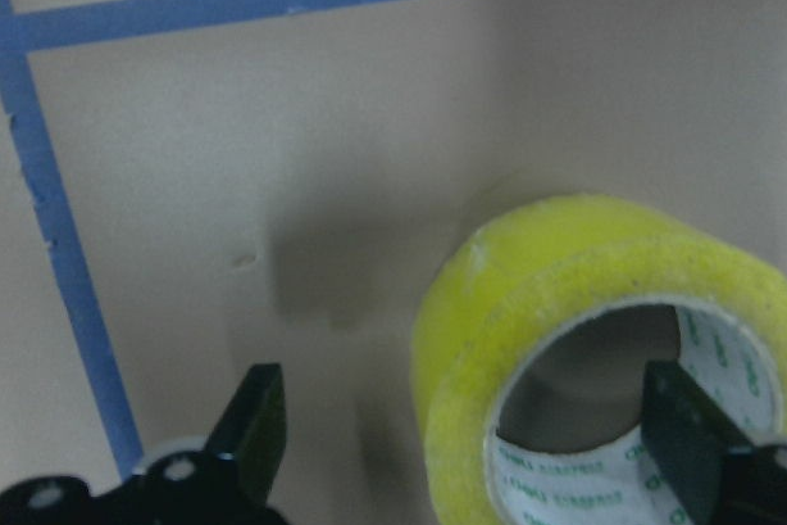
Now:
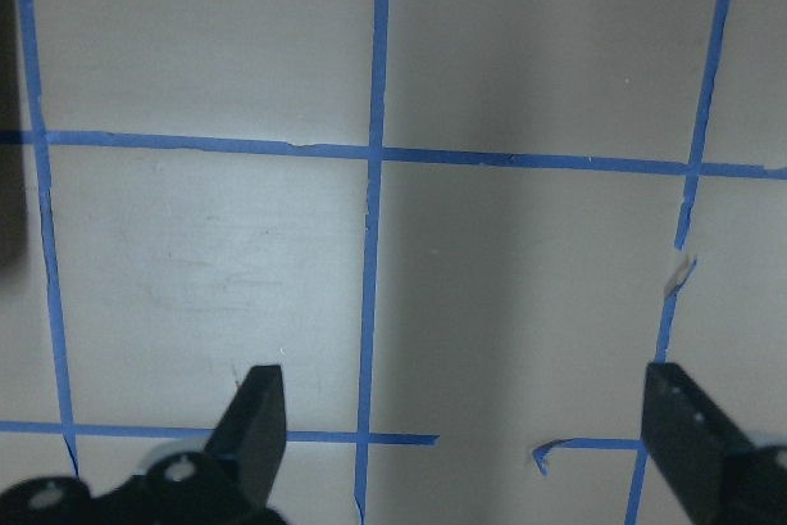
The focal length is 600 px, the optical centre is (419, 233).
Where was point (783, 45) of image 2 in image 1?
out of view
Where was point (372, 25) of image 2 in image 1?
out of view
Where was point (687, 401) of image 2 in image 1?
on the gripper
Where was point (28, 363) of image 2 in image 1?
out of view
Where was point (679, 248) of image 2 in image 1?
out of view
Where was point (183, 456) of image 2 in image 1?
on the gripper
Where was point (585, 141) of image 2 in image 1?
out of view
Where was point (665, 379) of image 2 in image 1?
on the gripper
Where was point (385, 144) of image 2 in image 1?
[22, 10]
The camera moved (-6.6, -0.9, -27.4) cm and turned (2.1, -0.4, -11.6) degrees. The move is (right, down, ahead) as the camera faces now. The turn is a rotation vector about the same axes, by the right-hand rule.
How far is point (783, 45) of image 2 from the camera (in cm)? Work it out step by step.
Same point in image 1: out of view, so can't triangulate
Estimated depth ~ 42.9 cm
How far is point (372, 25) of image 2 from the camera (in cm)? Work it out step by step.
Same point in image 1: out of view, so can't triangulate
Estimated depth ~ 41.4 cm
